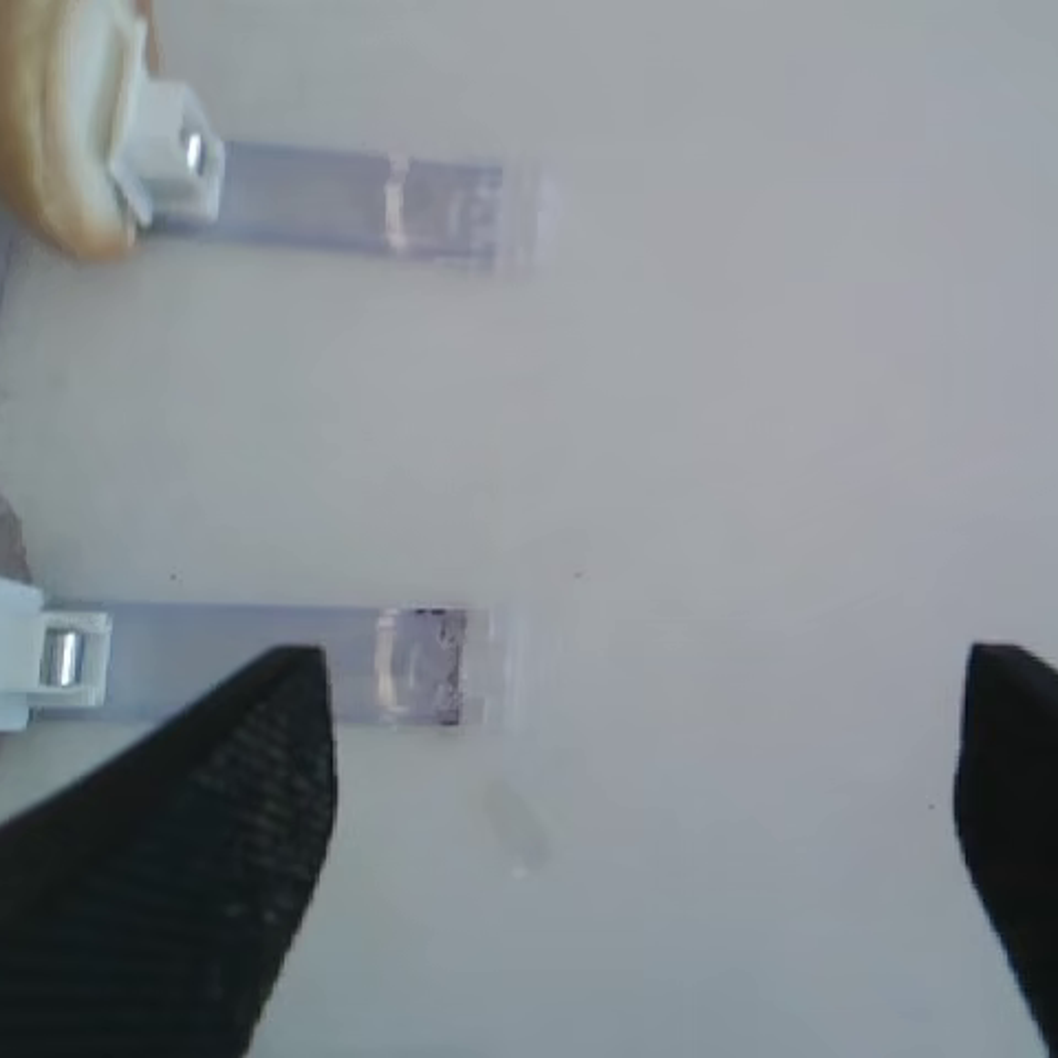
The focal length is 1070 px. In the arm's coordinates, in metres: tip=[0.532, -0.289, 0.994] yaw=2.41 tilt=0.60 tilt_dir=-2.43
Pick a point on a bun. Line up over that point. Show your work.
Bun: at (42, 60)
Where the gripper would land: (582, 727)
Error right in the image ≈ -0.131 m
Error up in the image ≈ 0.152 m
Image right, in the arm's axes = (cos(yaw), sin(yaw)) = (cos(2.41), sin(2.41)) = (-0.744, 0.668)
Image up, in the arm's axes = (-sin(yaw), cos(yaw)) = (-0.668, -0.744)
Move = error right · image right + error up · image up = -0.131 · (-0.744, 0.668) + 0.152 · (-0.668, -0.744) = (-0.004, -0.201) m
New position = tip + move = (0.532, -0.289) + (-0.004, -0.201) = (0.528, -0.490) m
Distance to move = √((-0.004)² + (-0.201)²) = 0.201 m
Lined up to begin with (within 0.02 m)? 0.201 ≥ 0.02, so no
